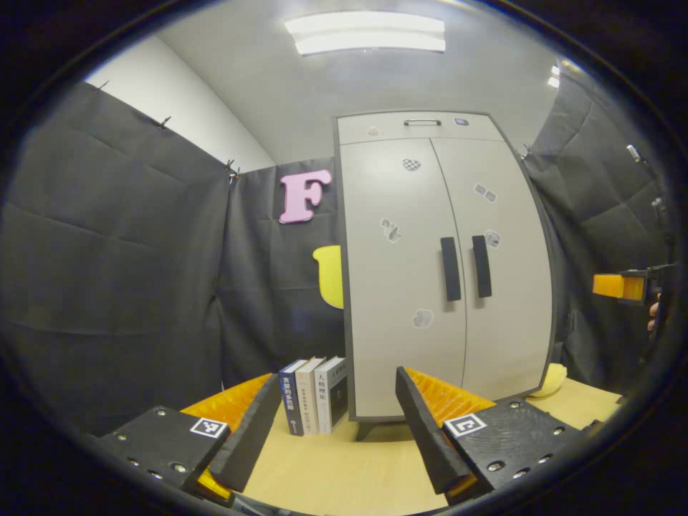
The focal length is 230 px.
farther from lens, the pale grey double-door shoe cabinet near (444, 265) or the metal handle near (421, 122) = The metal handle.
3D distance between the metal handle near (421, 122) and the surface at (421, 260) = 47.7 cm.
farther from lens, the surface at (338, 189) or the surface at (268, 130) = The surface at (268, 130).
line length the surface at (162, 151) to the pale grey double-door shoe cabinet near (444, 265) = 115.7 cm.
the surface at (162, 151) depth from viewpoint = 65.7 cm.
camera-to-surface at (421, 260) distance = 47.9 cm.
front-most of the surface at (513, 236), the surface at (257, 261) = The surface at (513, 236).
